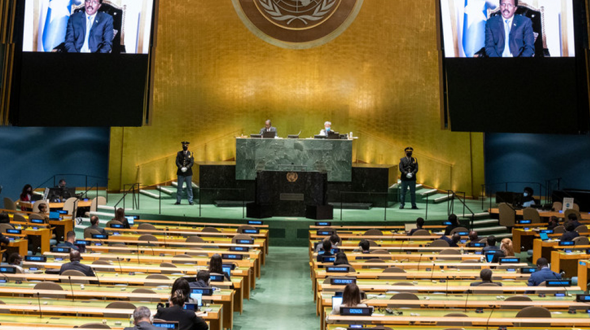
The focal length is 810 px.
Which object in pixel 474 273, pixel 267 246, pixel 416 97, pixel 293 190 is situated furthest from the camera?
pixel 416 97

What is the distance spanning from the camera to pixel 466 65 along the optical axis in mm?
20450

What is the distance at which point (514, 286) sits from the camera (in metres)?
10.8

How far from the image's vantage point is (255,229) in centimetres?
1595

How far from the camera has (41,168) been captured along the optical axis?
2469 cm

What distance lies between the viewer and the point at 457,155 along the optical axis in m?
23.8

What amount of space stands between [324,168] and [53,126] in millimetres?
7723

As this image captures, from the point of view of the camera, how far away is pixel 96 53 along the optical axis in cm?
2064

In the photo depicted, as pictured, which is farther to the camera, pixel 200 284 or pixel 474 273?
pixel 474 273

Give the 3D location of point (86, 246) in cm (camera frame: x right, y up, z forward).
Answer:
(-348, -137, 1351)

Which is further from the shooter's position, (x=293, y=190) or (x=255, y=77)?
(x=255, y=77)

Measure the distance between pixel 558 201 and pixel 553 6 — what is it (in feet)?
16.3

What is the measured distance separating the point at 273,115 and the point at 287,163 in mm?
3491

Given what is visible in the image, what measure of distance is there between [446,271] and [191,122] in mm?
13972

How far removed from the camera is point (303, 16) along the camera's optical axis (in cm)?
2450

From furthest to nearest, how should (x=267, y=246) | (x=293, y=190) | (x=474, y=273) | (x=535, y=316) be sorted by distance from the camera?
1. (x=293, y=190)
2. (x=267, y=246)
3. (x=474, y=273)
4. (x=535, y=316)

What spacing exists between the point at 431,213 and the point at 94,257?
34.4 feet

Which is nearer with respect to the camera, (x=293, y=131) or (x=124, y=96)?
(x=124, y=96)

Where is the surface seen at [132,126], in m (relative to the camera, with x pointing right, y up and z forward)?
(-4.18, 1.00, 20.78)

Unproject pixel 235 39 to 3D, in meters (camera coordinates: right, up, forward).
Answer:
(-1.82, 3.81, 24.61)

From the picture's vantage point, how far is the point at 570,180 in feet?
78.9

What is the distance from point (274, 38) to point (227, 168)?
5077mm

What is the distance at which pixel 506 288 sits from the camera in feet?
34.3
